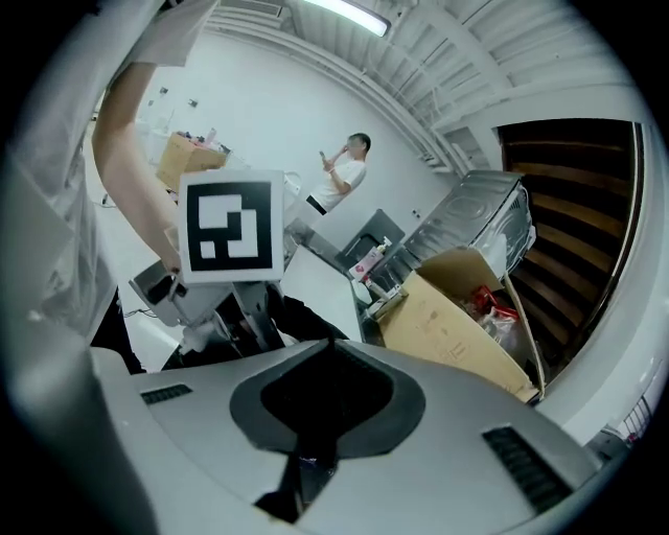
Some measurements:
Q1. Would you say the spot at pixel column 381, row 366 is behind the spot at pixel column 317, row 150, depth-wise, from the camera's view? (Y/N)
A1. N

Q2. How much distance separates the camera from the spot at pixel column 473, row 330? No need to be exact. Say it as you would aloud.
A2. Twenty-seven centimetres

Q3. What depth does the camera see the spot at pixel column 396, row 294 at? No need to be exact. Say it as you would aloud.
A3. Fifty-three centimetres

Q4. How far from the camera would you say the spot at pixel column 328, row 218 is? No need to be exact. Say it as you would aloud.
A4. Two hundred thirty-four centimetres

